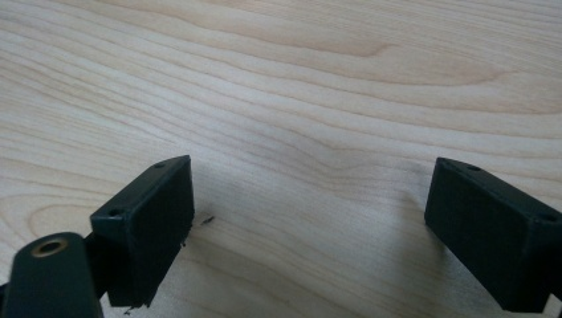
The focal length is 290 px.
Of the point at [412, 88] and the point at [108, 239], the more remote from the camera is the point at [412, 88].
Going straight from the point at [108, 239] to the point at [276, 294] covers 5.8 cm.
In terms of distance to the camera, between the point at [276, 294] and the point at [198, 74] the larger belongs to the point at [198, 74].
From the point at [412, 88] to the point at [381, 17] it is 4.8 cm.
Measured from the camera, the farther of the point at [381, 17] and the point at [165, 191] is the point at [381, 17].
The picture puts the point at [310, 265] at a depth of 10.1 cm.
Going straight from the point at [310, 265] to the point at [198, 74] covers 9.9 cm.
